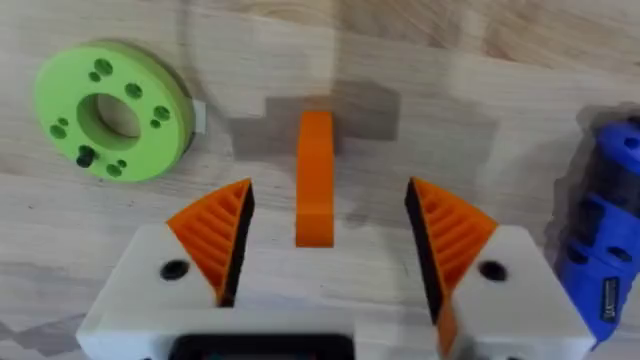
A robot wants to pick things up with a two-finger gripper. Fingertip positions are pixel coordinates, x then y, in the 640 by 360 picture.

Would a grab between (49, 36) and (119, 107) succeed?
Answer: Yes

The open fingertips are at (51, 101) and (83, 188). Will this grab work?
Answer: No

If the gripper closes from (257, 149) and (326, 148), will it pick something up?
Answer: No

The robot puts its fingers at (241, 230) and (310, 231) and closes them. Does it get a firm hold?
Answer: No

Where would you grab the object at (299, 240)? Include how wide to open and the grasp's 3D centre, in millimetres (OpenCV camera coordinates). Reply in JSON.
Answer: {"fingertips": [[277, 181], [352, 180]], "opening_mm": 41, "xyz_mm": [-6, 4, 200]}

